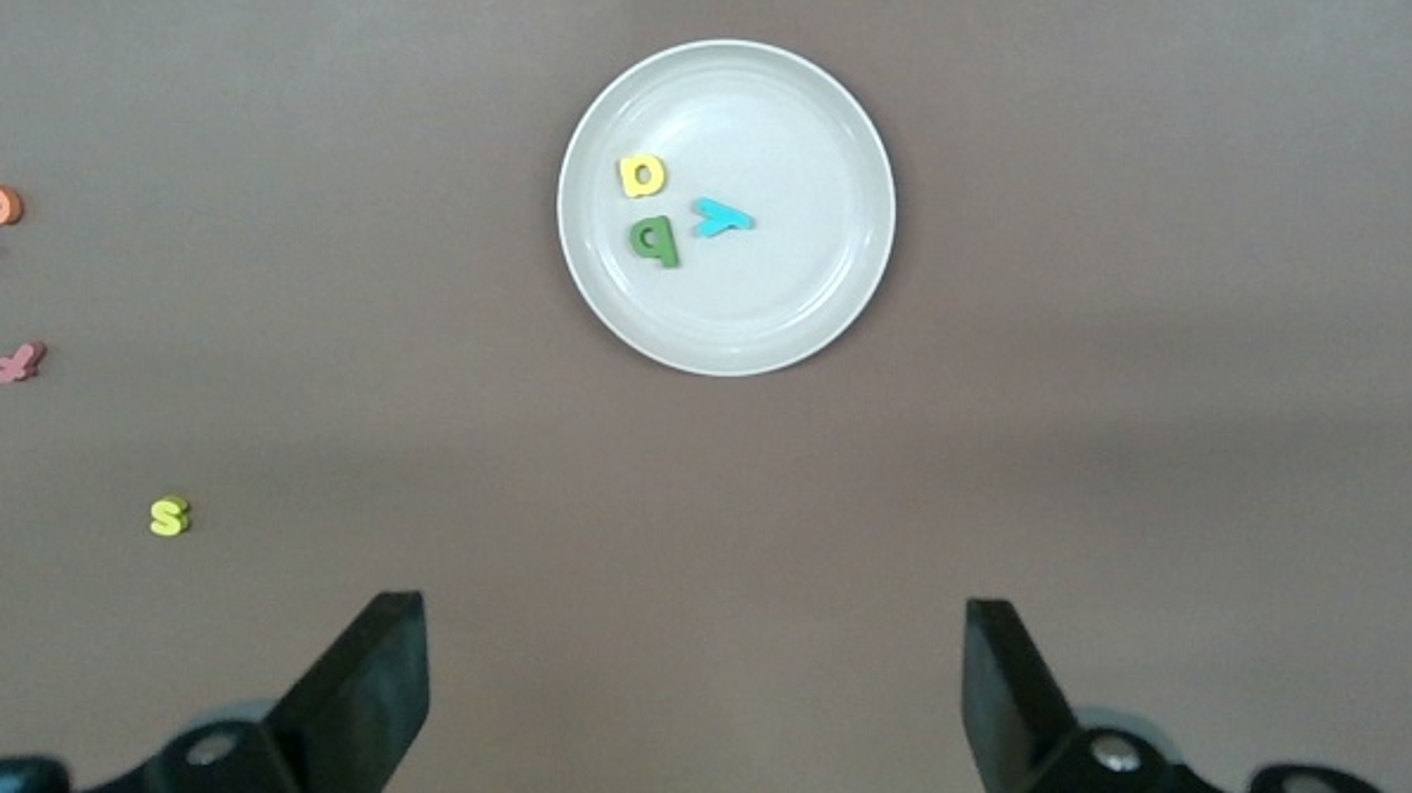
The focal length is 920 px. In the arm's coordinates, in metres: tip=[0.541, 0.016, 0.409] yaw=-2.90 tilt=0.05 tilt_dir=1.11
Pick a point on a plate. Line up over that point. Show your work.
Plate: at (723, 185)
Where the gripper would land: (760, 281)
Error right in the image ≈ -0.021 m
Error up in the image ≈ 0.060 m
Image right, in the arm's axes = (cos(yaw), sin(yaw)) = (cos(-2.90), sin(-2.90)) = (-0.971, -0.239)
Image up, in the arm's axes = (-sin(yaw), cos(yaw)) = (0.239, -0.971)
Move = error right * image right + error up * image up = -0.021 * (-0.971, -0.239) + 0.060 * (0.239, -0.971) = (0.035, -0.053) m
Goal = tip + move = (0.541, 0.016) + (0.035, -0.053) = (0.576, -0.037) m
Distance to move = sqrt(0.035^2 + (-0.053)^2) = 0.064 m
Lined up to begin with (within 0.02 m)? 0.064 >= 0.02, so no
